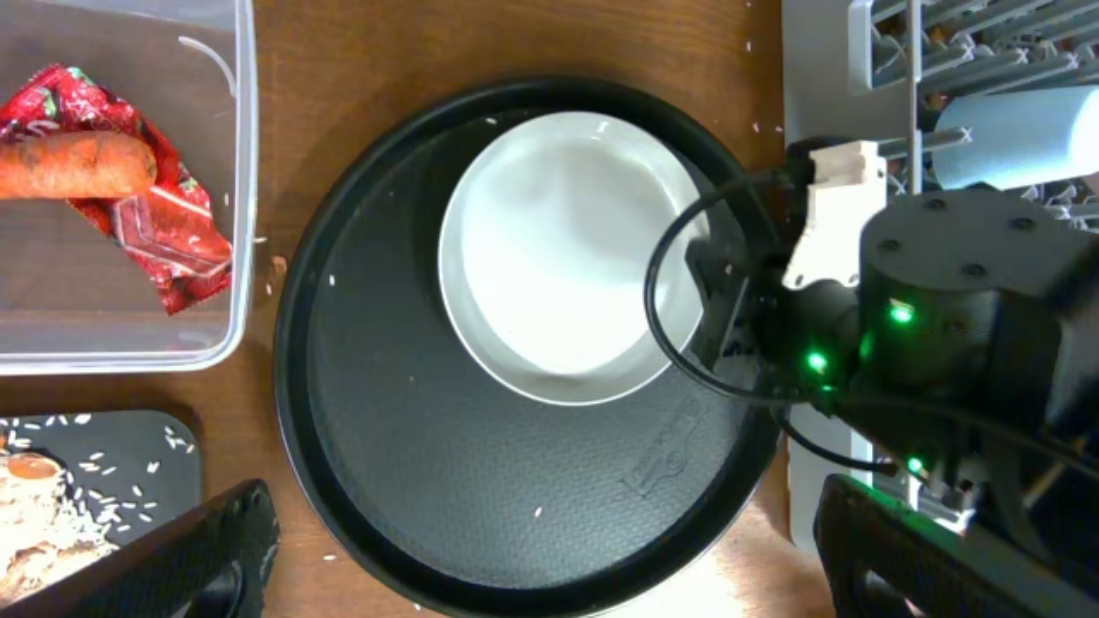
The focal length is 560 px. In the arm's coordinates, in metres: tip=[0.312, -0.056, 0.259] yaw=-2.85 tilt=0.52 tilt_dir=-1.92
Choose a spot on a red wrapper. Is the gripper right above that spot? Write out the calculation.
Red wrapper: at (158, 224)
Where the gripper would land: (411, 343)
Offset right in the image ~ -0.131 m
Offset up in the image ~ 0.068 m
Image right, in the arm's axes = (cos(yaw), sin(yaw)) = (cos(-2.85), sin(-2.85)) = (-0.958, -0.287)
Image up, in the arm's axes = (-sin(yaw), cos(yaw)) = (0.287, -0.958)
Move = offset right * image right + offset up * image up = -0.131 * (-0.958, -0.287) + 0.068 * (0.287, -0.958) = (0.145, -0.028) m
Goal = tip + move = (0.312, -0.056) + (0.145, -0.028) = (0.457, -0.084) m
Distance to move = sqrt(0.145**2 + (-0.028)**2) = 0.148 m
Lined up (within 0.02 m)? 0.148 >= 0.02, so no
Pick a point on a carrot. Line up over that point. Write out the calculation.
Carrot: at (93, 163)
Where the gripper would land: (411, 343)
Offset right in the image ~ -0.152 m
Offset up in the image ~ 0.094 m
Image right, in the arm's axes = (cos(yaw), sin(yaw)) = (cos(-2.85), sin(-2.85)) = (-0.958, -0.287)
Image up, in the arm's axes = (-sin(yaw), cos(yaw)) = (0.287, -0.958)
Move = offset right * image right + offset up * image up = -0.152 * (-0.958, -0.287) + 0.094 * (0.287, -0.958) = (0.173, -0.046) m
Goal = tip + move = (0.312, -0.056) + (0.173, -0.046) = (0.485, -0.102) m
Distance to move = sqrt(0.173**2 + (-0.046)**2) = 0.179 m
Lined up already (within 0.02 m)? 0.179 >= 0.02, so no
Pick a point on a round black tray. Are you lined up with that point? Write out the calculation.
Round black tray: at (517, 507)
Where the gripper would land: (411, 343)
Offset right in the image ~ 0.070 m
Offset up in the image ~ -0.115 m
Image right, in the arm's axes = (cos(yaw), sin(yaw)) = (cos(-2.85), sin(-2.85)) = (-0.958, -0.287)
Image up, in the arm's axes = (-sin(yaw), cos(yaw)) = (0.287, -0.958)
Move = offset right * image right + offset up * image up = 0.070 * (-0.958, -0.287) + (-0.115) * (0.287, -0.958) = (-0.100, 0.090) m
Goal = tip + move = (0.312, -0.056) + (-0.100, 0.090) = (0.212, 0.034) m
Distance to move = sqrt((-0.100)**2 + 0.090**2) = 0.135 m
Lined up (within 0.02 m)? 0.135 >= 0.02, so no
